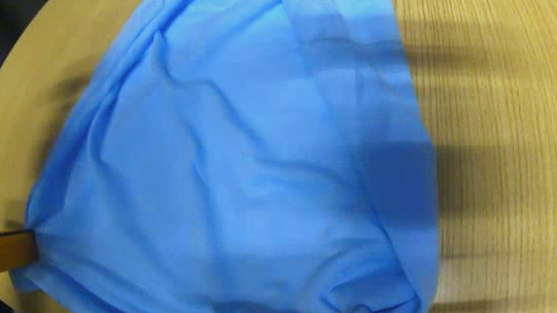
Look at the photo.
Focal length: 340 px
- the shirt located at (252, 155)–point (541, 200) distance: 151 mm
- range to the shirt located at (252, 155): 174 mm
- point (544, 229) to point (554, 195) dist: 21 mm
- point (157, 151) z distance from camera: 195 mm
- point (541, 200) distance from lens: 123 mm
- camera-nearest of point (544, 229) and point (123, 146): Point (544, 229)
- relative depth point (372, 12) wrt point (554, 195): 68 mm
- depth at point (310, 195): 157 mm
